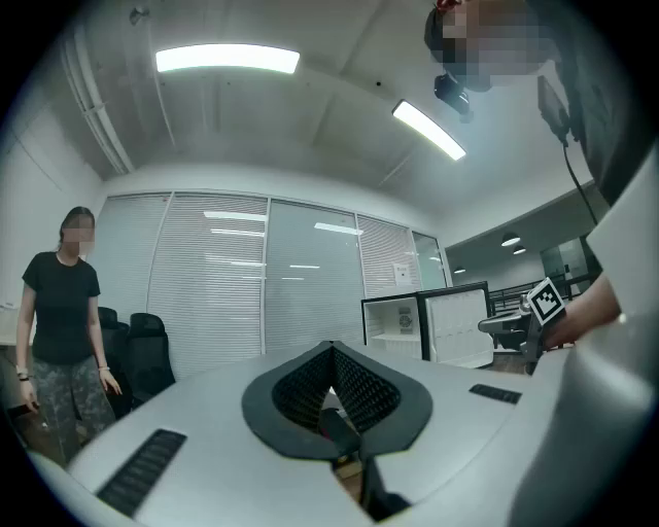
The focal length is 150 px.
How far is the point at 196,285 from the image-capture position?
3.670ft

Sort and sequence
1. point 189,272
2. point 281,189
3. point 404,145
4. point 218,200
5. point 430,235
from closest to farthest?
point 189,272
point 218,200
point 281,189
point 404,145
point 430,235

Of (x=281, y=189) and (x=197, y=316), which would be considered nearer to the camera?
(x=197, y=316)

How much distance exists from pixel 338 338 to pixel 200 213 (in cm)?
190.5

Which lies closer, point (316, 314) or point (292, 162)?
point (316, 314)

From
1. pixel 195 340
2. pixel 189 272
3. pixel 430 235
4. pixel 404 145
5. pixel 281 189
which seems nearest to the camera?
pixel 195 340

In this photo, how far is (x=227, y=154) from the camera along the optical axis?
1.559 metres

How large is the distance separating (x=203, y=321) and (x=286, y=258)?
3.119 feet

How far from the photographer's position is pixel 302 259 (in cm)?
158.3

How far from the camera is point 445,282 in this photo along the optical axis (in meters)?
2.619

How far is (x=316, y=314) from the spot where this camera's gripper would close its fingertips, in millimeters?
1437

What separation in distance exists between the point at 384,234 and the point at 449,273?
1717 millimetres

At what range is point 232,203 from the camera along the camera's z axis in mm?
1444

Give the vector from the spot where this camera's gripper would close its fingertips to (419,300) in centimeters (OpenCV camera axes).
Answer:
(43.9, 11.2, 59.1)

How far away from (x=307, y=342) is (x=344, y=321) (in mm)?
436

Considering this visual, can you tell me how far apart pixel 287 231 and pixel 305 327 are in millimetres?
1001

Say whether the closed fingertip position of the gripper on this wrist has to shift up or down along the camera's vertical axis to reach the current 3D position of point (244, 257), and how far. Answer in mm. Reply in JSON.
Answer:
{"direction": "up", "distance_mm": 135}

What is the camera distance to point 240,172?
1570mm

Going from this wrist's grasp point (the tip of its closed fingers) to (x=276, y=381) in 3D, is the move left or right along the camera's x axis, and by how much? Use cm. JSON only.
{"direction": "left", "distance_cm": 3.2}

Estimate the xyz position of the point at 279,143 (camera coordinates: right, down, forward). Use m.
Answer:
(-0.740, -1.843, 1.921)

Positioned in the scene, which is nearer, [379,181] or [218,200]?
[218,200]

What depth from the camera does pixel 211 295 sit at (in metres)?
1.154

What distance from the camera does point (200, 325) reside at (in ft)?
3.439

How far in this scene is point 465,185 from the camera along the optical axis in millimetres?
2300

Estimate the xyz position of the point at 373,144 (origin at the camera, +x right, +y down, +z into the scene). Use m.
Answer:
(0.722, -2.002, 2.124)

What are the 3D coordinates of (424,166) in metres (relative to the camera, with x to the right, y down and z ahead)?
(1.768, -1.863, 2.331)

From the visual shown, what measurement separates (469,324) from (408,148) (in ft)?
9.184
